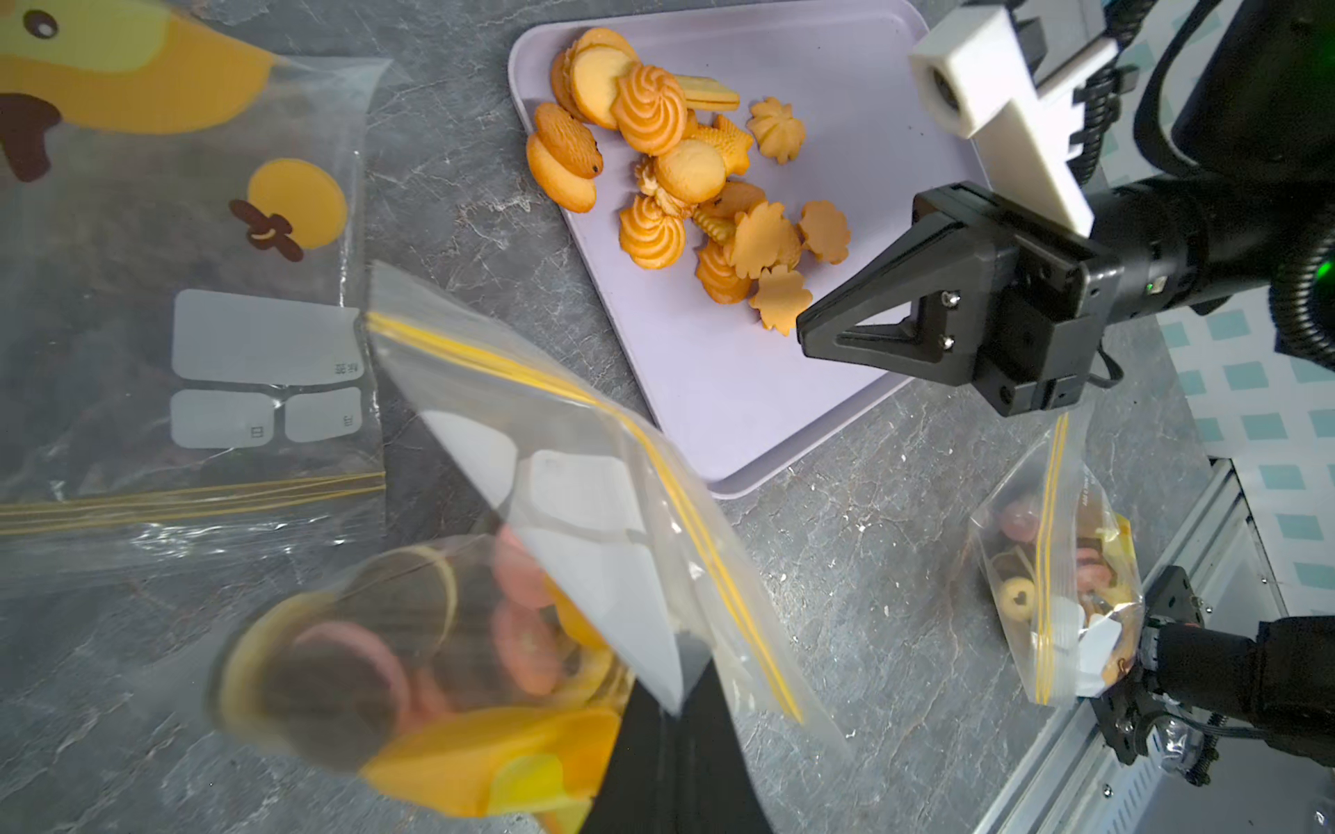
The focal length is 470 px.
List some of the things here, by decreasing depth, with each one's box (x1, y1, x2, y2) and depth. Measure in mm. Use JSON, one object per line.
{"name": "brown cookie", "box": [747, 97, 806, 165], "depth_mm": 318}
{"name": "brown cookie", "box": [799, 200, 851, 264], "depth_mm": 318}
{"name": "brown cookie", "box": [750, 265, 813, 336], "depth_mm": 293}
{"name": "brown cookie", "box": [683, 115, 755, 176], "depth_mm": 290}
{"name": "lavender rectangular tray", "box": [509, 0, 985, 498], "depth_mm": 288}
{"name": "brown cookie", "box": [695, 240, 754, 305], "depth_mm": 282}
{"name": "brown cookie", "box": [699, 181, 767, 222], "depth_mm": 278}
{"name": "brown cookie", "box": [677, 75, 741, 111], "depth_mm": 275}
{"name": "brown cookie", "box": [693, 208, 737, 247], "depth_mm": 273}
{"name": "brown cookie", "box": [729, 202, 801, 279], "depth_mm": 270}
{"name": "brown cookie", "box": [619, 195, 686, 270], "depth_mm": 264}
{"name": "brown cookie", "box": [655, 140, 727, 204], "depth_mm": 260}
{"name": "brown cookie", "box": [633, 156, 695, 218], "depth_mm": 259}
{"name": "brown cookie", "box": [551, 50, 588, 122], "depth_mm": 256}
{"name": "brown cookie", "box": [572, 27, 640, 61], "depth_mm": 251}
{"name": "brown cookie", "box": [569, 45, 638, 130], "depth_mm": 244}
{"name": "brown cookie", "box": [610, 65, 689, 156], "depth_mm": 244}
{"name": "brown cookie", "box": [527, 133, 597, 213], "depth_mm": 243}
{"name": "brown cookie", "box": [534, 102, 604, 179], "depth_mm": 240}

